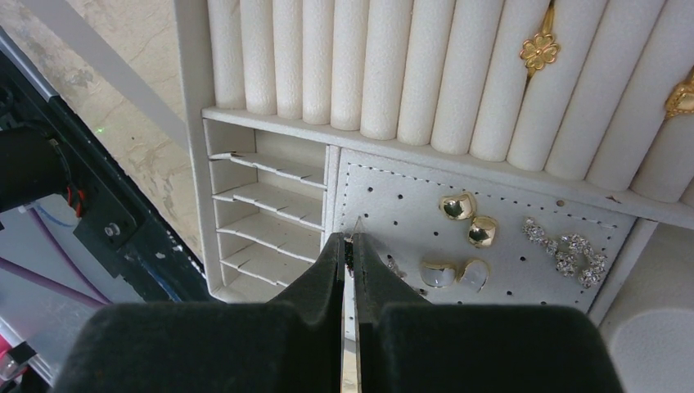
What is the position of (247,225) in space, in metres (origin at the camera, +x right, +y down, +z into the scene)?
(-0.055, 0.012, 0.184)

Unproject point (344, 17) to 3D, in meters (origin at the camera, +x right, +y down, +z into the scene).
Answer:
(-0.003, -0.064, 0.123)

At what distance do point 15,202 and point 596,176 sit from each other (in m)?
0.402

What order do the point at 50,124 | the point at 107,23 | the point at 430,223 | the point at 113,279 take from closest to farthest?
the point at 430,223
the point at 107,23
the point at 50,124
the point at 113,279

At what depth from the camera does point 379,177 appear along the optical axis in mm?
137

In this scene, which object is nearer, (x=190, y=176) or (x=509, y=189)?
(x=509, y=189)

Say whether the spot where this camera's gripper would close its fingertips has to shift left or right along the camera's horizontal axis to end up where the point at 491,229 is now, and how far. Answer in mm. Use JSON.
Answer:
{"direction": "right", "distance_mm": 51}

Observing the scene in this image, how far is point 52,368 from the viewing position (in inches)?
23.08

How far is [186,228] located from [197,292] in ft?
0.235

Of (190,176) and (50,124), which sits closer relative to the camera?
(190,176)

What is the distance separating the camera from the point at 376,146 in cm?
13.0

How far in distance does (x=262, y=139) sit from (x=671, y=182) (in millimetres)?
169

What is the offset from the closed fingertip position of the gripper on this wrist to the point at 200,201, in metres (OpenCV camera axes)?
(-0.071, -0.016, 0.017)

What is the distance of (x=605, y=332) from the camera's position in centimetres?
12.2

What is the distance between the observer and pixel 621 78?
0.331 feet

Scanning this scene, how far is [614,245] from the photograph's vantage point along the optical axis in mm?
114

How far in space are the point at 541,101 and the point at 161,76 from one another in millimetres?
251

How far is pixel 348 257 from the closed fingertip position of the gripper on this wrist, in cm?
3.3

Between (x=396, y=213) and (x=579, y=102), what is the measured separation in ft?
0.232

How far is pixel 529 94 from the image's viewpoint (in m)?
0.114

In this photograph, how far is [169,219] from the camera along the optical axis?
32.1 centimetres

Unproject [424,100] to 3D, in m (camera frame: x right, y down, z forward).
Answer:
(0.025, -0.036, 0.125)

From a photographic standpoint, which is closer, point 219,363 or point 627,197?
point 219,363

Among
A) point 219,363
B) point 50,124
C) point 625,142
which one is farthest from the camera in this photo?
point 50,124

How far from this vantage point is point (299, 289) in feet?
0.282

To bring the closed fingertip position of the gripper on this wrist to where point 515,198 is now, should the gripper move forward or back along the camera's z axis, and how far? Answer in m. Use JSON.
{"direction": "back", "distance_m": 0.028}

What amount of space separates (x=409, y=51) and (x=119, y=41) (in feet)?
0.792
